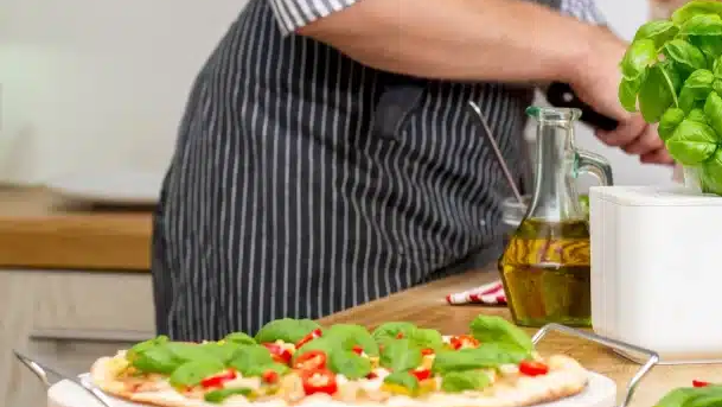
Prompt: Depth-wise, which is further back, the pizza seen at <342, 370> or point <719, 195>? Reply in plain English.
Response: Depth comparison of the pizza seen at <342, 370> and point <719, 195>: the farther is point <719, 195>.

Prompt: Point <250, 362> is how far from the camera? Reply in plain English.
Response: In this image, the depth of point <250, 362> is roughly 1.44 meters.

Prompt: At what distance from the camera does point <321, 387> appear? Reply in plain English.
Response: Point <321, 387> has a depth from the camera of 1.42 meters.

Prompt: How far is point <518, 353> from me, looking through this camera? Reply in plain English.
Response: Point <518, 353> appears at a camera distance of 1.49 meters.

